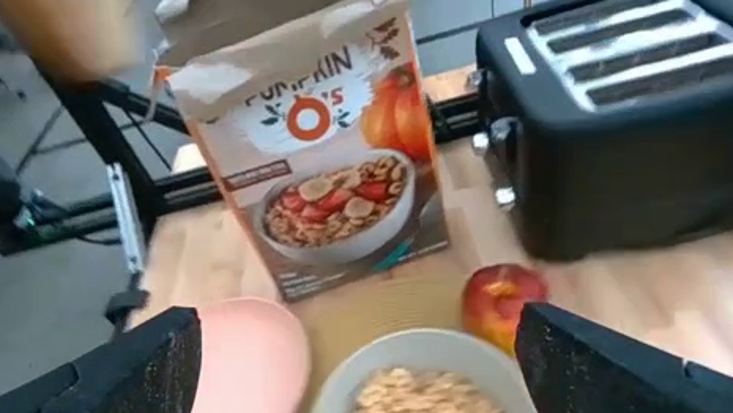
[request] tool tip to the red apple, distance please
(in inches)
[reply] 13
